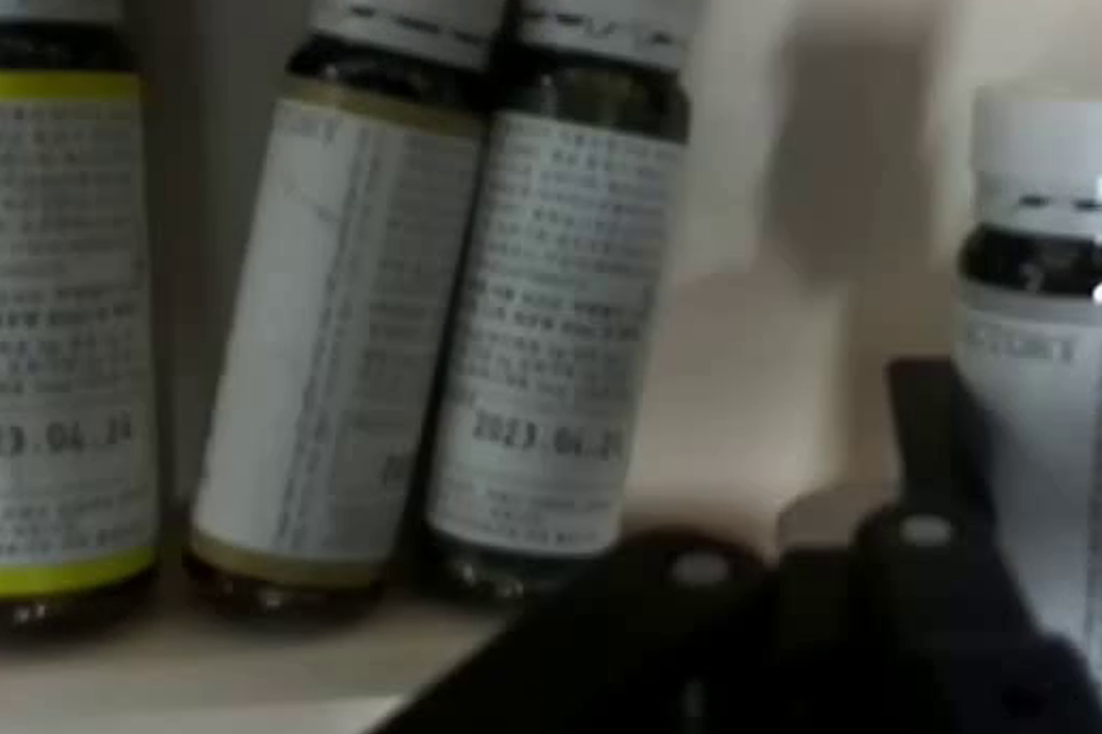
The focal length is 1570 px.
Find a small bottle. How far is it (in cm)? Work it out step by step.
Pixel: (376, 144)
Opposite edges: (247, 251), (450, 294)
Size in the image = √((450 - 247)² + (294 - 251)²) = 208 px
True size ≈ 2.3 cm
Depth = focal length · true size / size in the image = 1570 · 2.3 / 208 = 17.4 cm
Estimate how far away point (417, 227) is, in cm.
17.7
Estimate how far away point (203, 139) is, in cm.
18.9
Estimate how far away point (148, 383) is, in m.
0.18
